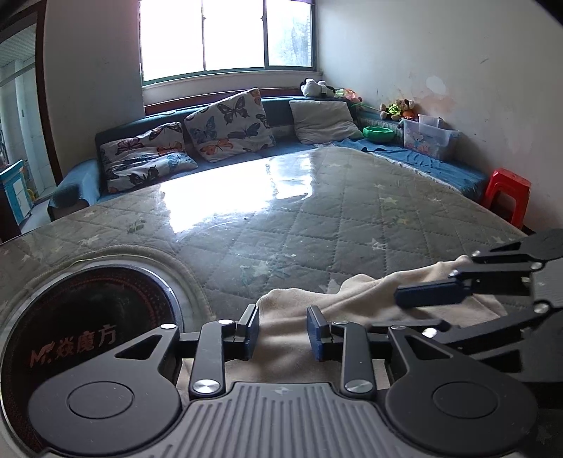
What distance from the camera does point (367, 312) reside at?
0.170 m

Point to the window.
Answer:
(225, 35)

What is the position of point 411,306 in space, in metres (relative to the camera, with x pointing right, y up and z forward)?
(0.095, -0.043, 0.175)

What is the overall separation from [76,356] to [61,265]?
6.79 inches

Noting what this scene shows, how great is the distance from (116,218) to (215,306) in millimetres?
273

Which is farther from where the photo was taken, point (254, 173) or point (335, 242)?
point (254, 173)

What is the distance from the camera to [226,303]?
21.8 centimetres

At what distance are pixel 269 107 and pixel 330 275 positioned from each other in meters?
2.065

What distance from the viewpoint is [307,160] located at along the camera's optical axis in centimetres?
53.7

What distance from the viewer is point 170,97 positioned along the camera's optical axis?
2089mm

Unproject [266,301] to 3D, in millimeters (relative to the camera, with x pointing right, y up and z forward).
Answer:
(-12, -38, 183)

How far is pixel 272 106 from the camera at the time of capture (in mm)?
1941

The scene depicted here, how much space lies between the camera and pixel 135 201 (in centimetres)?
40.9

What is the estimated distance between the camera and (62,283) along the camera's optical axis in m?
0.239

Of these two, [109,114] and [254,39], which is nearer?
[109,114]

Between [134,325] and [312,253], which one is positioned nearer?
[134,325]

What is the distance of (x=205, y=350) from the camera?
8.1 cm

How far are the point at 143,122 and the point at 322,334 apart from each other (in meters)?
1.979
